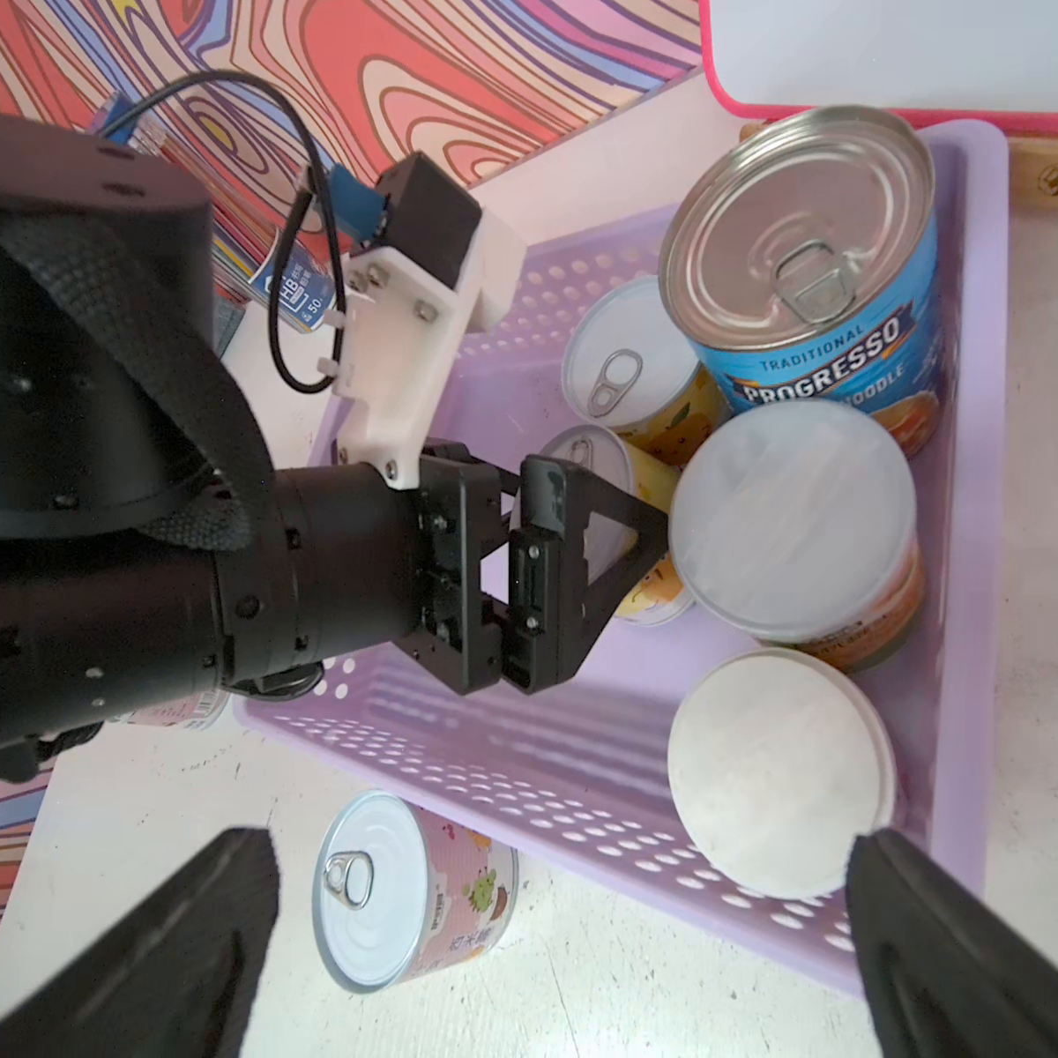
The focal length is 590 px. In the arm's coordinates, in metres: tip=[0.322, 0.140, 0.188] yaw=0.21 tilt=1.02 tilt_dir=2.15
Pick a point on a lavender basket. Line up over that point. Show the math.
Lavender basket: pixel (975, 512)
Going straight down, the gripper lands at: (753, 852)
Gap right in the picture ≈ 0.077 m
Gap up in the picture ≈ 0.081 m
Picture right, in the arm's axes = (cos(yaw), sin(yaw)) = (cos(0.21), sin(0.21)) = (0.978, 0.208)
Picture up, in the arm's axes = (-sin(yaw), cos(yaw)) = (-0.208, 0.978)
Move = gap right × picture right + gap up × picture up = 0.077 × (0.978, 0.208) + 0.081 × (-0.208, 0.978) = (0.058, 0.095) m
Goal = tip + move = (0.322, 0.140) + (0.058, 0.095) = (0.380, 0.235) m
Distance to move = √(0.058² + 0.095²) = 0.111 m
Lined up before moving (within 0.02 m)? 0.111 ≥ 0.02, so no
